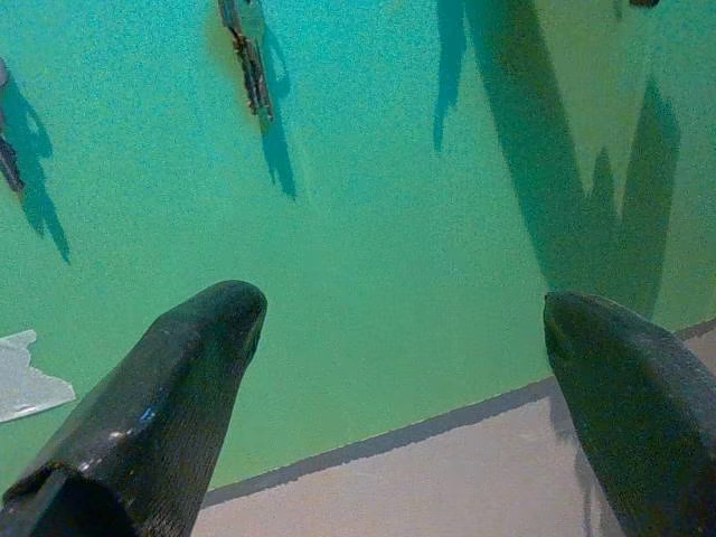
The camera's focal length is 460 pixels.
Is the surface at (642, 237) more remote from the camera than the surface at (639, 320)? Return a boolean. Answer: True
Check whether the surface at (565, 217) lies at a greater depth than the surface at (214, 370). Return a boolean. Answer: True
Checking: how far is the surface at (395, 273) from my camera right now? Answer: Roughly 26.8 cm
